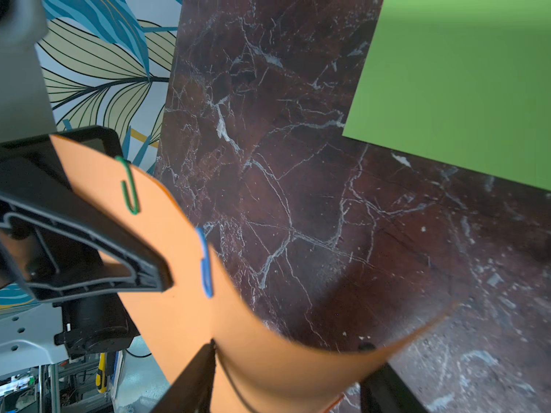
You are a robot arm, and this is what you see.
Input: Which would a tape measure from the camera show a bigger reading for, the lime green document near (501, 87) or the blue paperclip near (201, 236)? Format: JSON
Output: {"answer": "the lime green document"}
Input: Which side of the lime green document near (501, 87), left or right as the camera sees it, would you poke so that it slides closer to the blue paperclip near (201, 236)? Format: JSON
Output: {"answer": "right"}
Input: Switching this landscape shot to portrait by rotating it 90 degrees to the left, is the lime green document near (501, 87) above or below the blue paperclip near (201, 236)? Format: JSON
Output: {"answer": "above"}
